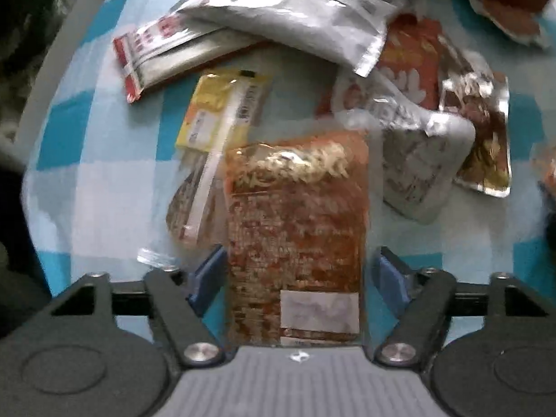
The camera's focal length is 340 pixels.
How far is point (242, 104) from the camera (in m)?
0.19
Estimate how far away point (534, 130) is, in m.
0.22
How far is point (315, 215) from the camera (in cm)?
14.0
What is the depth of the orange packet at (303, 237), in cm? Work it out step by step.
Physical size ≈ 5.8 cm
Opposite edges: (227, 239), (365, 236)
Size in pixels = √((365 - 227)² + (239 - 236)²) = 138 px
Distance from the camera = focal length · physical size / size in pixels = 340 · 5.8 / 138 = 14.3 cm
